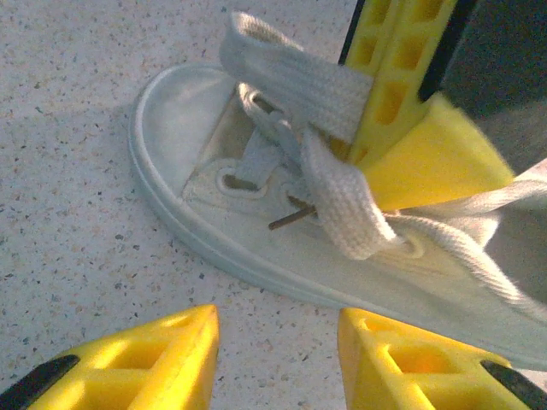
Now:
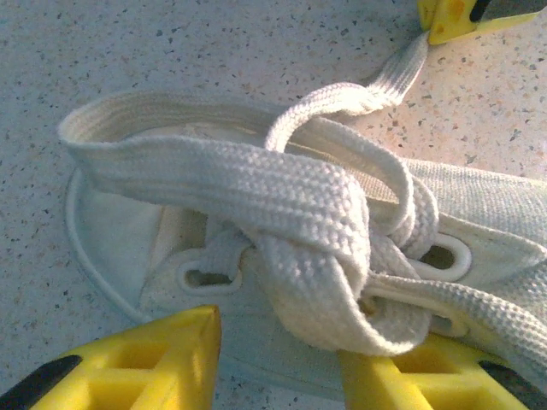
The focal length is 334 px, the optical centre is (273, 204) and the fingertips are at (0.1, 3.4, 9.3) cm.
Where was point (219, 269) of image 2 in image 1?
[251, 178]
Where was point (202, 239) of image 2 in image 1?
[242, 152]
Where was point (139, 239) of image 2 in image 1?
[194, 141]
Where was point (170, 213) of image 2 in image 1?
[223, 125]
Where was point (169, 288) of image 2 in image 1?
[208, 185]
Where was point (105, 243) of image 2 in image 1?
[165, 141]
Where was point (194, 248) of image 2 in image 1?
[233, 158]
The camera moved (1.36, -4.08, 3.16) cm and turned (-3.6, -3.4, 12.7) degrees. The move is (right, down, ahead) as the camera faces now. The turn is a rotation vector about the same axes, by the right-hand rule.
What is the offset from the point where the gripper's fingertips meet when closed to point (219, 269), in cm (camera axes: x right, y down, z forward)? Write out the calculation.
Same point in image 1: (251, 178)
Lens distortion: small
With the camera's turn undone = (251, 178) rotated by (3.6, 3.4, -12.7) degrees = (263, 160)
Shift in y = 160 − 269 = -109 px
Pixels from centre = 160 − 204 = -44 px
Depth = (focal length × move down − pixels from centre × move ahead) ÷ shift = (334 × (-4.08) − (-44) × 3.16) ÷ (-109) = (-1362.72 − (-139.04)) ÷ (-109) = -1223.68 ÷ (-109) = 11.2 cm
Right of the camera = (x − centre x) × depth ÷ focal length = (219 − 273) × 11.2 ÷ 334 = -1.8 cm
Down from the camera = (y − centre y) × depth ÷ focal length = (269 − 204) × 11.2 ÷ 334 = 2.2 cm
Offset = (right, down, depth) − fingertips = (-1.8, 2.2, 11.2) − (0.1, 3.4, 9.3) = (-1.9, -1.2, 1.9) cm
Is that point where the fingertips would close? no
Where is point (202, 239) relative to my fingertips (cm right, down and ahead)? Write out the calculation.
Same point in image 1: (242, 152)
Lens distortion: small
With the camera's turn undone = (242, 152) rotated by (3.6, 3.4, -12.7) degrees = (248, 137)
Shift in y = 137 − 239 = -102 px
Pixels from centre = 137 − 204 = -67 px
Depth = (focal length × move down − pixels from centre × move ahead) ÷ shift = (334 × (-4.08) − (-67) × 3.16) ÷ (-102) = (-1362.72 − (-211.72)) ÷ (-102) = -1151 ÷ (-102) = 11.3 cm
Right of the camera = (x − centre x) × depth ÷ focal length = (202 − 273) × 11.3 ÷ 334 = -2.4 cm
Down from the camera = (y − centre y) × depth ÷ focal length = (239 − 204) × 11.3 ÷ 334 = 1.2 cm
Offset = (right, down, depth) − fingertips = (-2.4, 1.2, 11.3) − (0.1, 3.4, 9.3) = (-2.5, -2.2, 2.0) cm
Is that point where the fingertips would close? no
